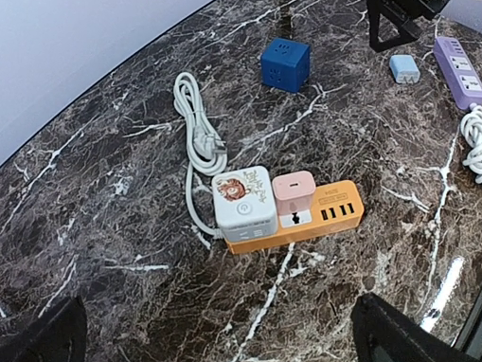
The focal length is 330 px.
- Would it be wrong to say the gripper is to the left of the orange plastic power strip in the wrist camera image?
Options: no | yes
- no
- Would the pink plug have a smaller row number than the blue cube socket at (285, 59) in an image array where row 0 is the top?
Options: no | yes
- no
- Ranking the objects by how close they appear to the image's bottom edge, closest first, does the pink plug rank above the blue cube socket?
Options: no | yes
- yes
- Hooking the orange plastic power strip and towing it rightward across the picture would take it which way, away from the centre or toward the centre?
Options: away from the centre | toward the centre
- away from the centre
